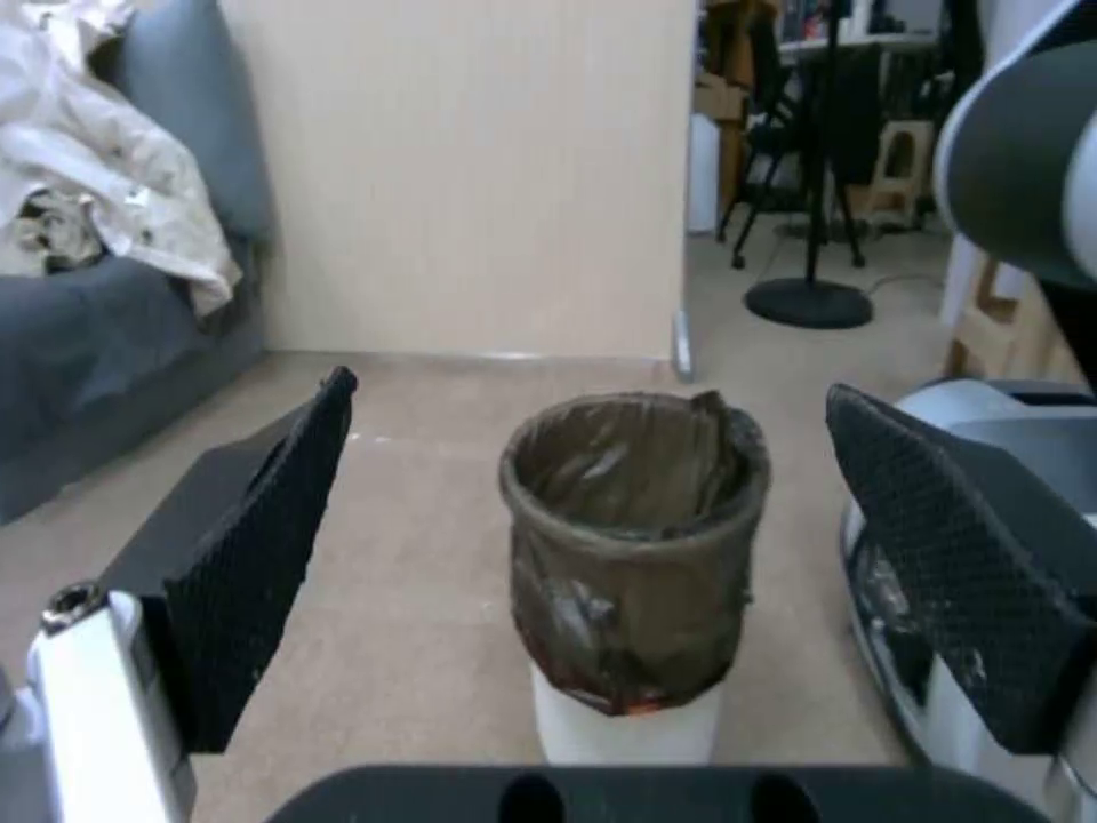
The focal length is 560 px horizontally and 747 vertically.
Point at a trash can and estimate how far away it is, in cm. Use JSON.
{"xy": [634, 493], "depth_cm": 64.7}
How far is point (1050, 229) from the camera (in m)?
0.445
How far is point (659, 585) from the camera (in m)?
0.427
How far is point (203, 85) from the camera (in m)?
1.309
